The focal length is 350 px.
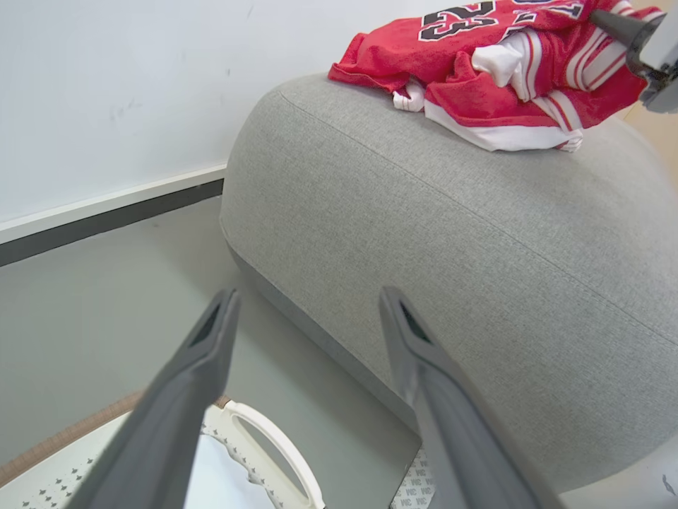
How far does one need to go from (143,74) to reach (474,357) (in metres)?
0.57

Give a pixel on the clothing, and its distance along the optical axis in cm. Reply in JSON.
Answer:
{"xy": [470, 63], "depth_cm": 35.3}

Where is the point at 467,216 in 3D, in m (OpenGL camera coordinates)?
(0.116, 0.034, -0.326)

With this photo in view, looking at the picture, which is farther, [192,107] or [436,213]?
[192,107]

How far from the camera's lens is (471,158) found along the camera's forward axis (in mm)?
359

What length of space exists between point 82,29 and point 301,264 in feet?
1.29

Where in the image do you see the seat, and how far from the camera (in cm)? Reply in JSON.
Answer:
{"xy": [485, 233], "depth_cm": 32.0}

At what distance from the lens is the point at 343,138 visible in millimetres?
367

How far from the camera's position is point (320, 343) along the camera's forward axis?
0.48m

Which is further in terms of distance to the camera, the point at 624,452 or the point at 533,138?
the point at 533,138

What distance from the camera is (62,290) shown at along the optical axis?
1.521 feet

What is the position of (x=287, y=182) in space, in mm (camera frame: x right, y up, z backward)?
(-58, 81, -390)

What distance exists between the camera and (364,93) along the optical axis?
1.335ft

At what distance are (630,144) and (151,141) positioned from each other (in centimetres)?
73.9

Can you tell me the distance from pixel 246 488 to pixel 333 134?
14.38 inches

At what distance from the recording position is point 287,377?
49.4cm

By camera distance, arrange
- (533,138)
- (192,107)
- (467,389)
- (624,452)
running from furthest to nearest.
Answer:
(192,107) > (533,138) > (624,452) > (467,389)

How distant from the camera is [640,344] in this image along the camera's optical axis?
289 mm

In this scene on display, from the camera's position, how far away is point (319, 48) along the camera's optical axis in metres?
0.75
